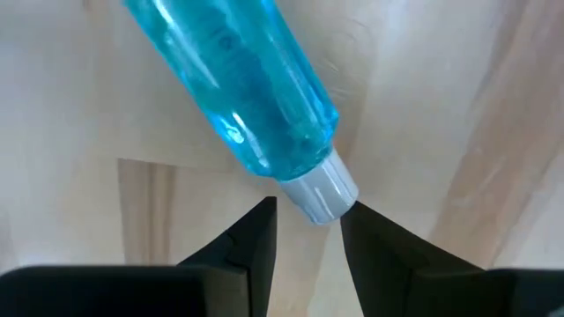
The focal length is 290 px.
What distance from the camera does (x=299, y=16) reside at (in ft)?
0.30

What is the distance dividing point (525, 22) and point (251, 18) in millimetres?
89

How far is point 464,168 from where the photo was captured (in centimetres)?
11.1

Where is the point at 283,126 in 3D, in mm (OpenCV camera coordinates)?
(0, -9, 80)

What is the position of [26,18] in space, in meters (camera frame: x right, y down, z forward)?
(-0.081, -0.045, 0.090)

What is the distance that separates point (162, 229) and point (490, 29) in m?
0.14

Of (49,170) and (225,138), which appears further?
(49,170)

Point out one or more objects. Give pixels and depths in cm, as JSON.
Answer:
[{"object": "small blue tube", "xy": [238, 97], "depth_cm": 7.8}]

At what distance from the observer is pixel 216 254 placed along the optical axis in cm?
6.4

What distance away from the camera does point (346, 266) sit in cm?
12.9

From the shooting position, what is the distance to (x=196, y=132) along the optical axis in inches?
4.14

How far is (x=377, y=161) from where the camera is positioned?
11.0cm

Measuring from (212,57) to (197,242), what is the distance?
0.268ft

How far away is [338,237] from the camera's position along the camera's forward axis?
4.85 inches

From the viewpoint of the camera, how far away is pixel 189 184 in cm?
11.3

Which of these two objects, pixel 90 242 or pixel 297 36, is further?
pixel 90 242

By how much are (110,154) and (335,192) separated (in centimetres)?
8.5

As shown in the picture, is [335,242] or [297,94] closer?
[297,94]
